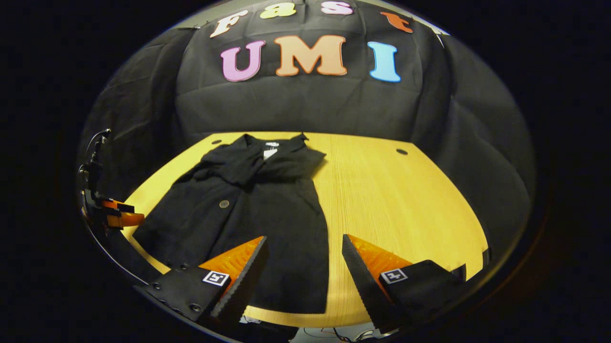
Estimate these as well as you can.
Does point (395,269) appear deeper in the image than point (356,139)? No.
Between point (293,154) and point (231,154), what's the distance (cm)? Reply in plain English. Point (231,154) lies at a distance from point (293,154) of about 20.8 cm.
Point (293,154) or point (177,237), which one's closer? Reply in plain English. Looking at point (177,237) and point (293,154), the camera sits closer to point (177,237).
